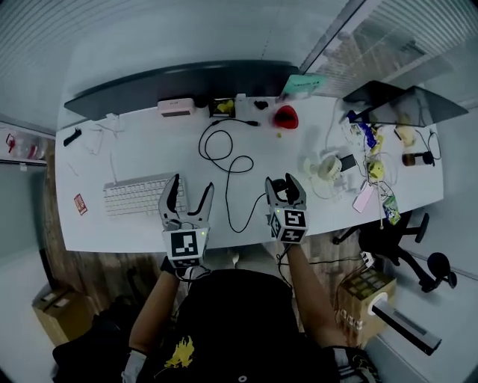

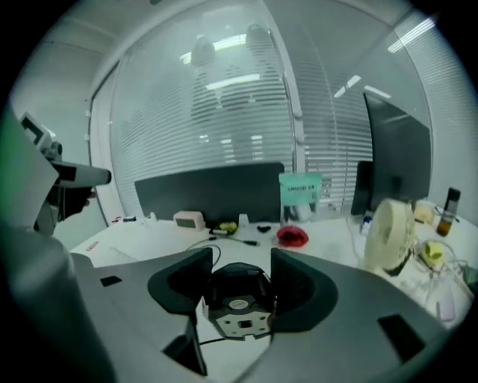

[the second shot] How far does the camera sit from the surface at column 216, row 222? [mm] 500 mm
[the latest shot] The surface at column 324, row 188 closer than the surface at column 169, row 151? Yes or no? yes
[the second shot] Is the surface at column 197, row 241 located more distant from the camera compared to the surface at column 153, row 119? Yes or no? no
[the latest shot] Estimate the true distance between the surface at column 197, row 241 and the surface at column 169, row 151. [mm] 473 mm
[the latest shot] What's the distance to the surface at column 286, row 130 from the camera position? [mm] 404 mm
